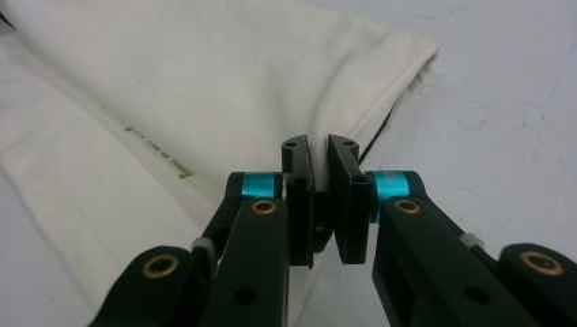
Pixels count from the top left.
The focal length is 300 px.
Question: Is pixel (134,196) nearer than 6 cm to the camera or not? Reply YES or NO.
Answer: NO.

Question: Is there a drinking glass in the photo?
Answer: No, there isn't one.

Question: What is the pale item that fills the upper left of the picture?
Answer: It looks like a piece of white or cream fabric with a small line of printing on it.

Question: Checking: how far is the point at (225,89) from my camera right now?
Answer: 18.9 cm.

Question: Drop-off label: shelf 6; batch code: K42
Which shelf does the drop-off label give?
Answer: The drop-off label gives shelf 6.

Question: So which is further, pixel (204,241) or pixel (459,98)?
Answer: Pixel (459,98).

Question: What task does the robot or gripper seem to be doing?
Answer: It seems to be gripping a piece of fabric by its edge, perhaps to fold or move it.

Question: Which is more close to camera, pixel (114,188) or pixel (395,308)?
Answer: Pixel (395,308).

